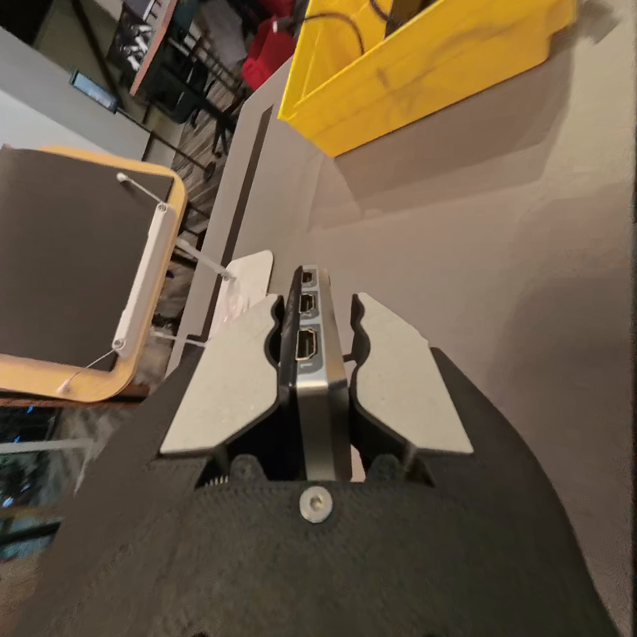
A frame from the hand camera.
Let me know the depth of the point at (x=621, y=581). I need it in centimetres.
15.3

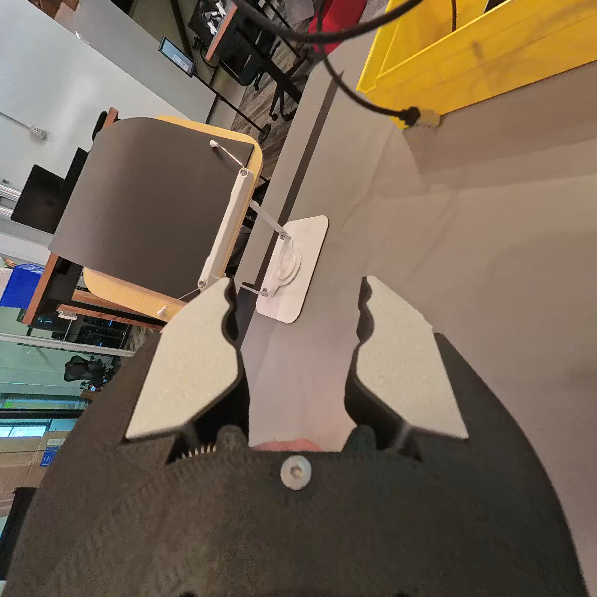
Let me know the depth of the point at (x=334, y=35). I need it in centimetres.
16.7

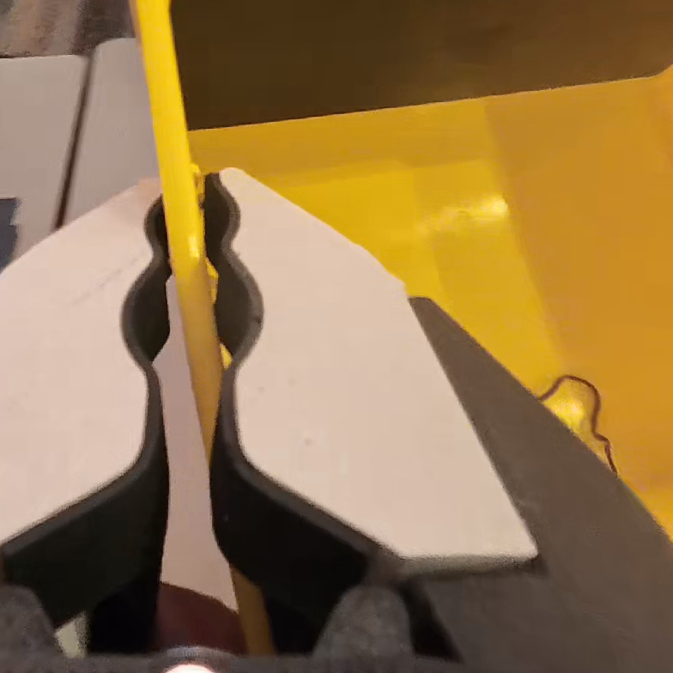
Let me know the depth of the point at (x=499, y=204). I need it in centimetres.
23.4

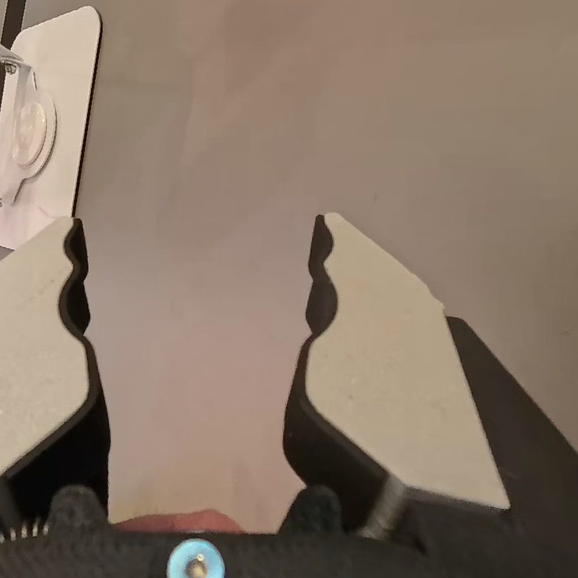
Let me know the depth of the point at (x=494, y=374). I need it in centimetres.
8.6

